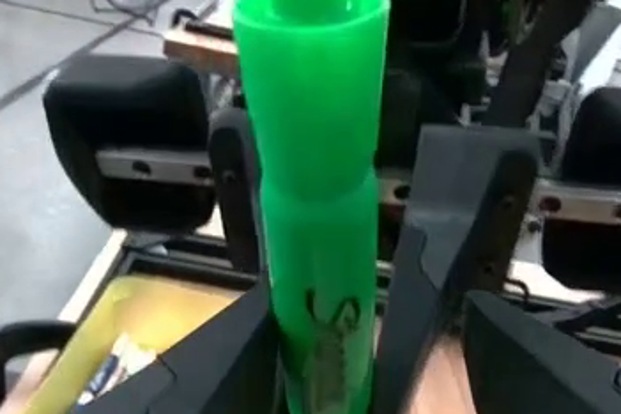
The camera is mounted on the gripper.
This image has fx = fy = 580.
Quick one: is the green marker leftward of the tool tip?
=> yes
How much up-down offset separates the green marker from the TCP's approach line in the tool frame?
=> To line the gripper up with the green marker in its own frame, it must move 55 mm up.
